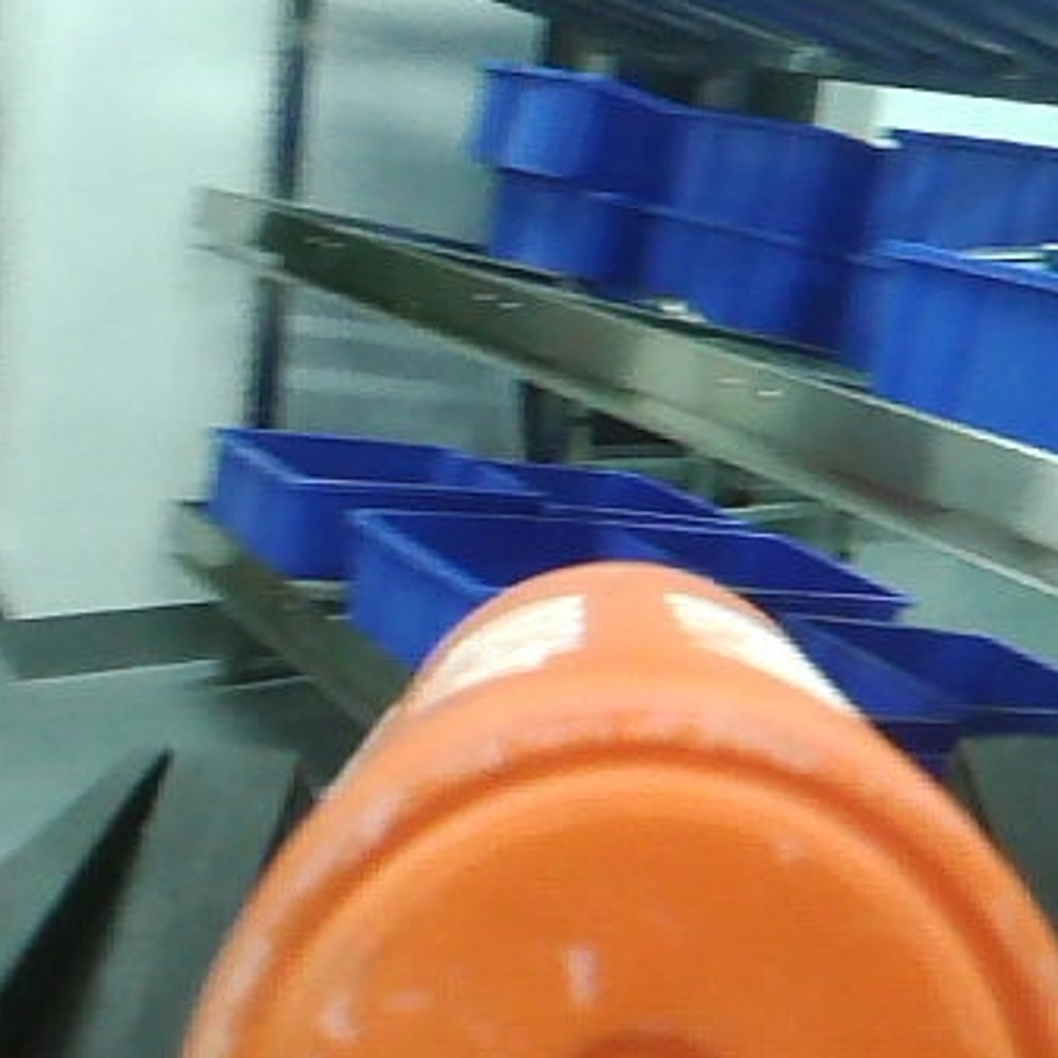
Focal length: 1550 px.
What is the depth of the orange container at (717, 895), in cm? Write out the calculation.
Physical span: about 4.0 cm
Opposite edges: (254, 895), (1031, 895)
Apparent span = 1031 - 254 = 777 px
Depth = focal length * physical span / apparent span = 1550 * 4.0 / 777 = 8.0 cm
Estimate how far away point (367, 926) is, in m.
0.078
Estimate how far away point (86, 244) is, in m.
2.552
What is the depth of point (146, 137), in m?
2.549
